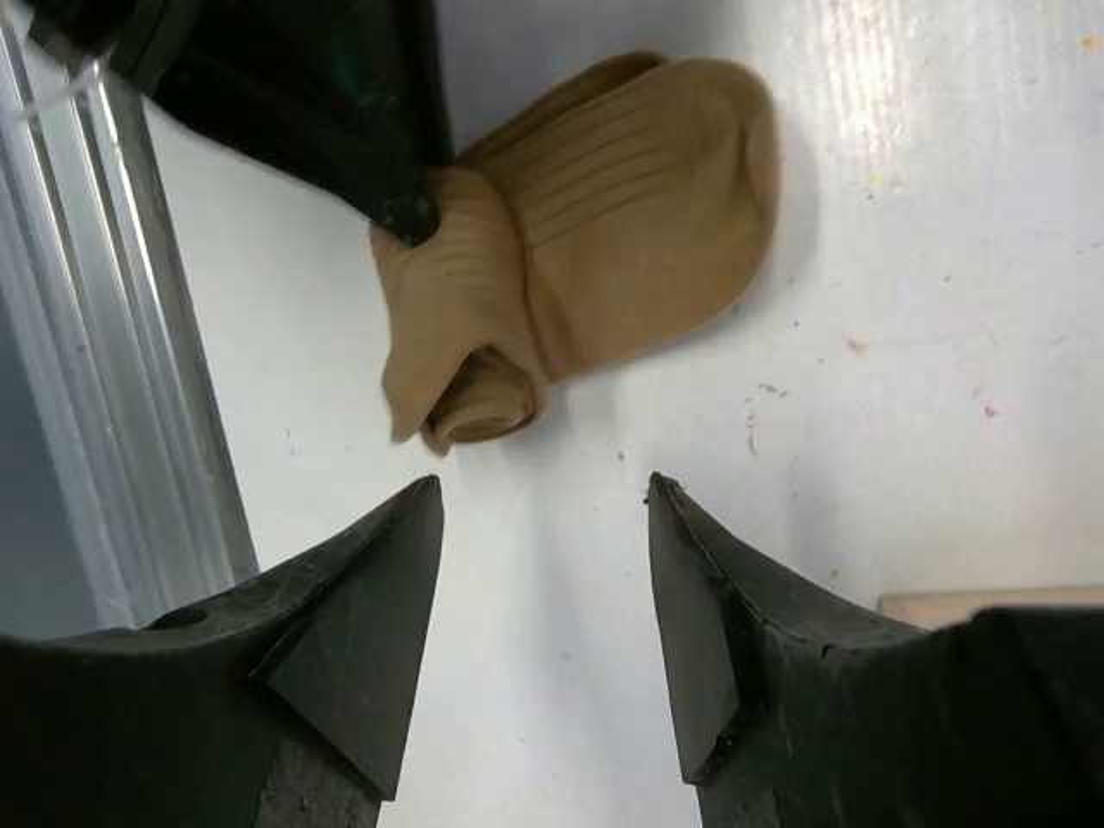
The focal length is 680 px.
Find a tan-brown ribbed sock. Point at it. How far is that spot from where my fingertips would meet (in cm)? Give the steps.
Where the fingertips would meet: pixel (541, 494), depth ≈ 14.9 cm
Tan-brown ribbed sock: pixel (608, 225), depth ≈ 20.9 cm
Ahead = object depth - fingertip depth = 20.9 - 14.9 = 6.0 cm
Right of the fingertips ≈ 1.8 cm
Down from the fingertips ≈ -7.5 cm
Distance = sqrt(ahead^2 + right^2 + down^2) = sqrt(6.0^2 + 1.8^2 + (-7.5)^2) = 9.8 cm
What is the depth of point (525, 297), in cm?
21.9
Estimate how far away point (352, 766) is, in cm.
9.1
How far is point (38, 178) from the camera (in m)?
0.289
